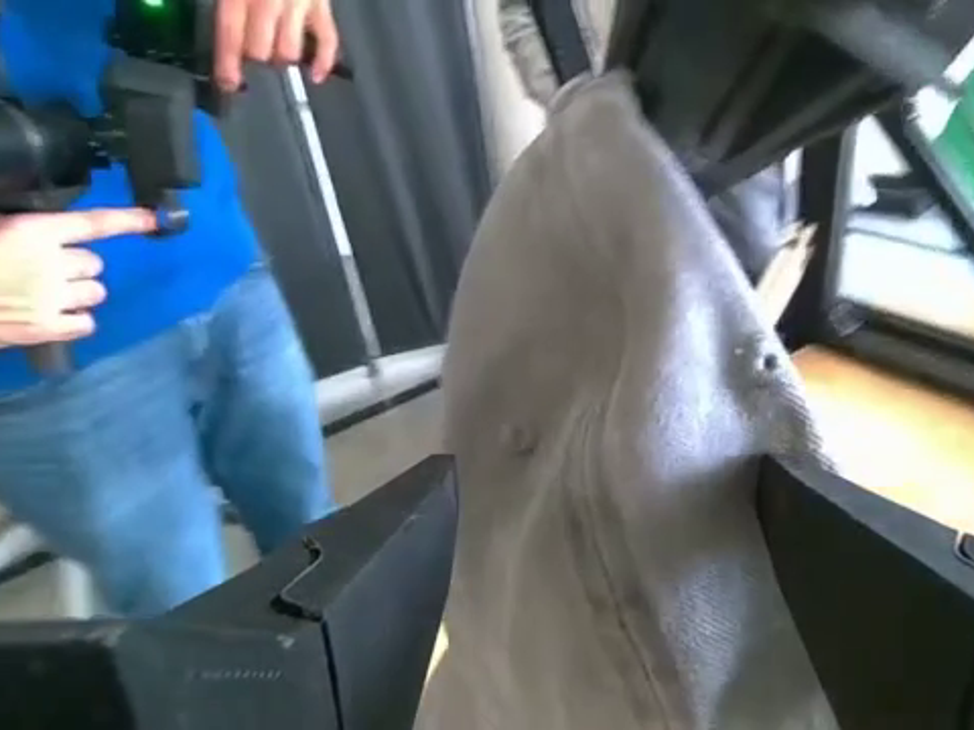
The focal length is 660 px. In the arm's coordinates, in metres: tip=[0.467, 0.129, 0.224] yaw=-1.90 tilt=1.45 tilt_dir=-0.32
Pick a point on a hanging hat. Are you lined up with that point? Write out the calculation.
Hanging hat: at (605, 406)
Going straight down, the gripper lands at: (621, 477)
Error right in the image ≈ -0.001 m
Error up in the image ≈ 0.012 m
Image right, in the arm's axes = (cos(yaw), sin(yaw)) = (cos(-1.90), sin(-1.90)) = (-0.323, -0.946)
Image up, in the arm's axes = (-sin(yaw), cos(yaw)) = (0.946, -0.323)
Move = error right · image right + error up · image up = -0.001 · (-0.323, -0.946) + 0.012 · (0.946, -0.323) = (0.012, -0.003) m
Goal = tip + move = (0.467, 0.129) + (0.012, -0.003) = (0.479, 0.126) m
Length of the move = √(0.012² + (-0.003)²) = 0.012 m
Lined up (within 0.02 m)? 0.012 < 0.02, so yes
